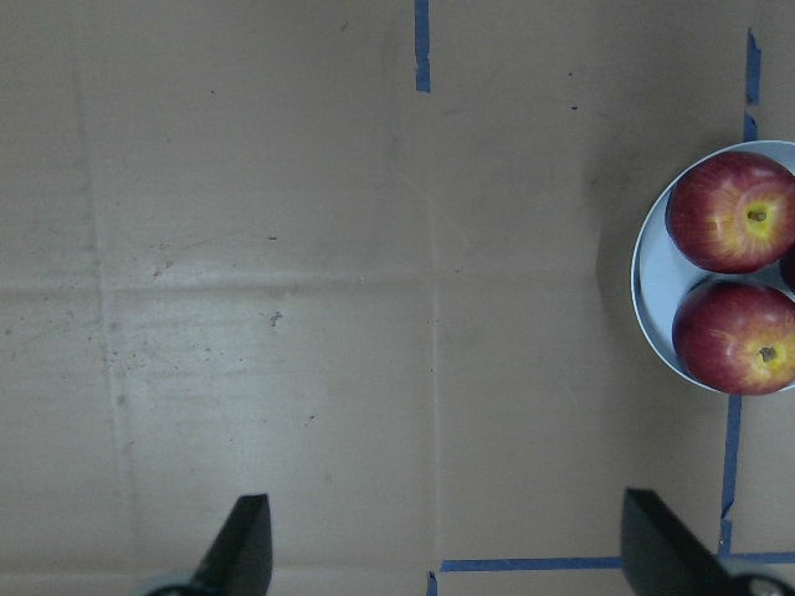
Prompt: Do we move right or left to line up with the plate at (663, 276)?
Response: In this image, the plate at (663, 276) sits on the gripper's right.

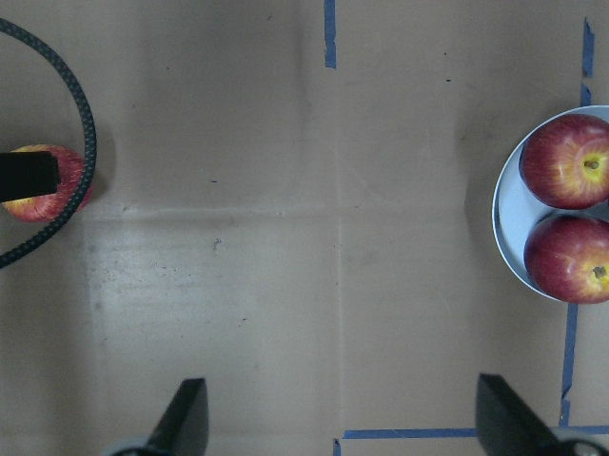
Prompt: Do we move right or left to line up with the darker red apple at (567, 246)?
Response: In this image, the darker red apple at (567, 246) sits on the gripper's right.

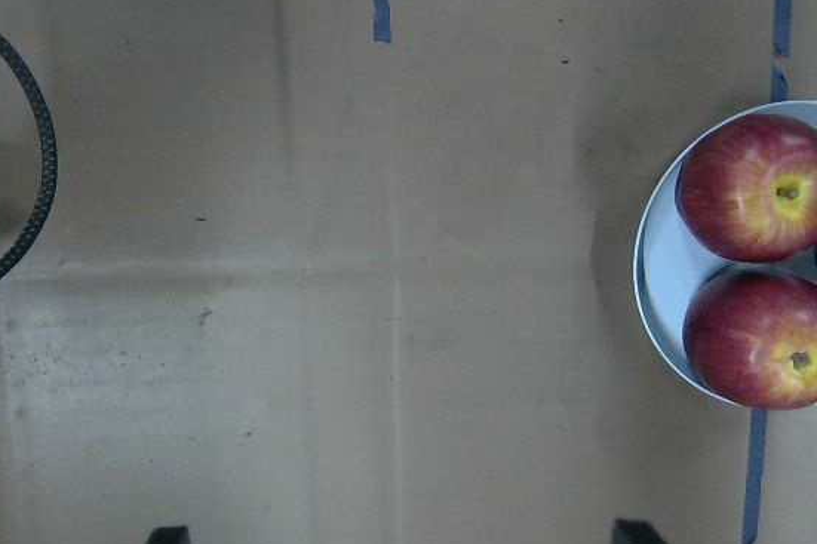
Prompt: Do we move right or left to line up with the plate at (673, 263)?
Response: In this image, the plate at (673, 263) sits on the gripper's right.

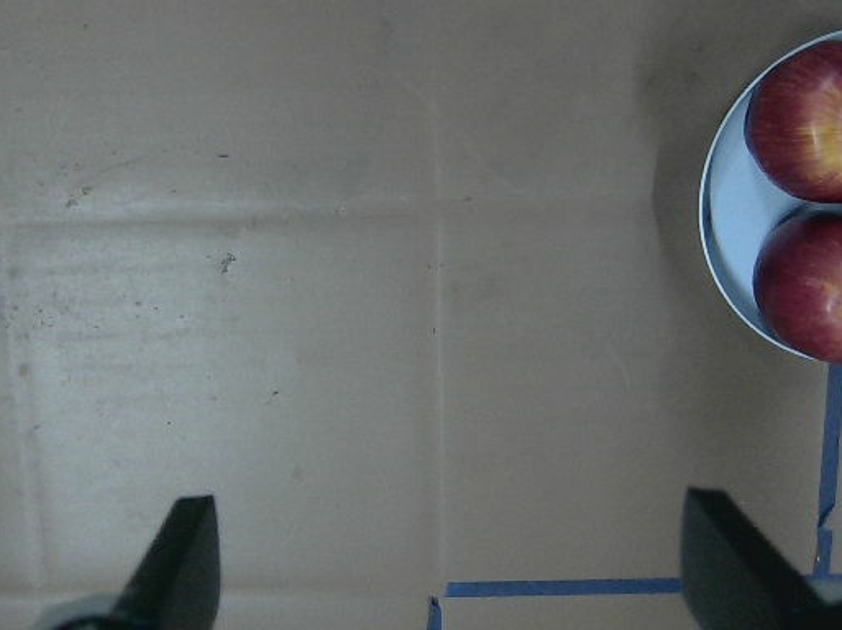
Prompt: Do we move right or left to line up with the apple at (829, 114)?
Response: In this image, the apple at (829, 114) sits on the gripper's right.

